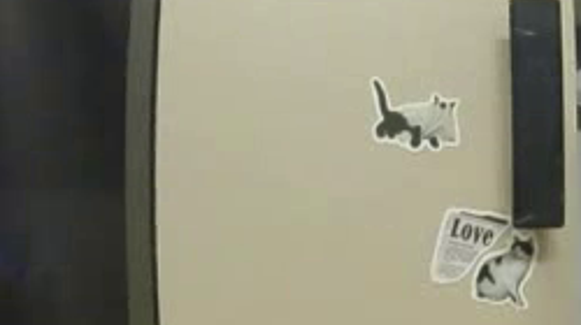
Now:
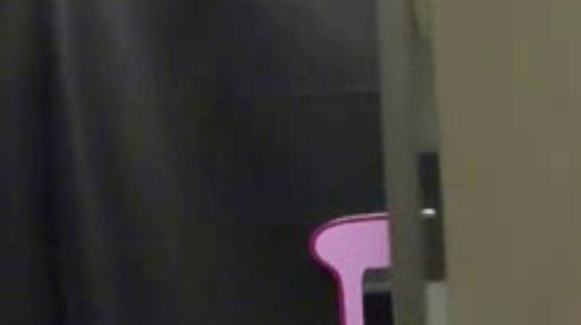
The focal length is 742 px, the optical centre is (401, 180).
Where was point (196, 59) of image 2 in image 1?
out of view
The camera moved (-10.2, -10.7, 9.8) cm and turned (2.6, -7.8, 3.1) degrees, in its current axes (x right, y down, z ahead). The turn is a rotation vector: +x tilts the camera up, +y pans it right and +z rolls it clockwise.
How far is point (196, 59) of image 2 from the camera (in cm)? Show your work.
In image 1: out of view, so can't triangulate
Estimated depth: about 75.1 cm
